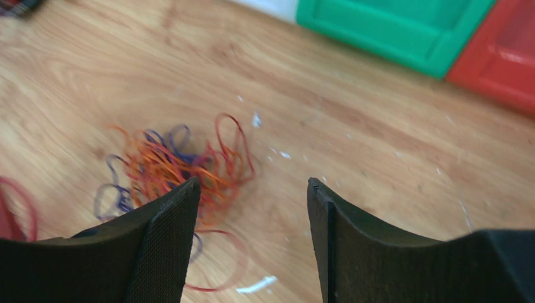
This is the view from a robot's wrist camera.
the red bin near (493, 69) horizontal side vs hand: right
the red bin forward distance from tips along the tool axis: 6.5 cm
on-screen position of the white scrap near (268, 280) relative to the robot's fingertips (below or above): below
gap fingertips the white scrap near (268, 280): 10.4 cm
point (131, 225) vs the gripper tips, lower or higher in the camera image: lower
